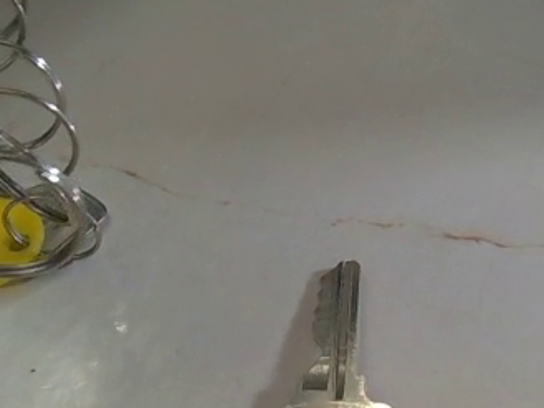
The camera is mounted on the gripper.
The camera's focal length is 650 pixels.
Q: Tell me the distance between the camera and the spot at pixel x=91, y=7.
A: In camera coordinates, the spot at pixel x=91, y=7 has a depth of 204 millimetres.
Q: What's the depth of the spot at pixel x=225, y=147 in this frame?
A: Relative to the camera, the spot at pixel x=225, y=147 sits at a depth of 158 millimetres.
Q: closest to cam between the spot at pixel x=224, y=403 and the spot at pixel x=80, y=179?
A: Between the spot at pixel x=224, y=403 and the spot at pixel x=80, y=179, the one more in the foreground is the spot at pixel x=224, y=403.
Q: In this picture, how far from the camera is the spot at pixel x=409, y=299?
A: The spot at pixel x=409, y=299 has a depth from the camera of 124 millimetres.
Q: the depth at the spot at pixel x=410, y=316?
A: Along the camera's viewing axis, the spot at pixel x=410, y=316 is 121 millimetres out.
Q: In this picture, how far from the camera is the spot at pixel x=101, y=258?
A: The spot at pixel x=101, y=258 has a depth from the camera of 134 millimetres.
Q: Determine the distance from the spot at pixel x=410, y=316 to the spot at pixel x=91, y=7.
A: The Euclidean distance from the spot at pixel x=410, y=316 to the spot at pixel x=91, y=7 measures 139 millimetres.
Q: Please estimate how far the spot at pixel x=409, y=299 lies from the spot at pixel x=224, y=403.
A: The segment joining the spot at pixel x=409, y=299 and the spot at pixel x=224, y=403 has a length of 41 millimetres.
